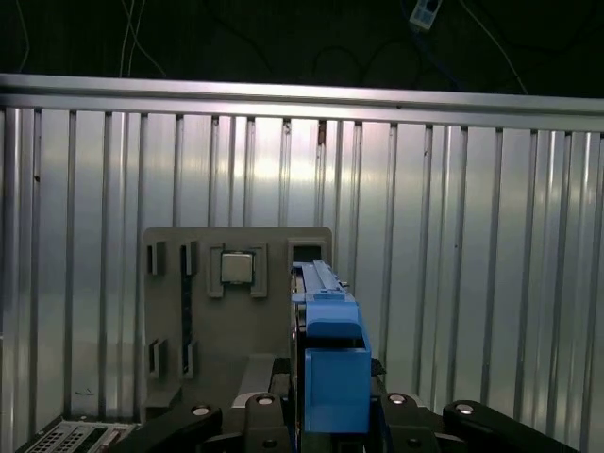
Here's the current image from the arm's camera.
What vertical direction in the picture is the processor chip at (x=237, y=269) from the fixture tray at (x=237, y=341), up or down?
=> Up
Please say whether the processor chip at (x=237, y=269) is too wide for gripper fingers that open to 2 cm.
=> Yes
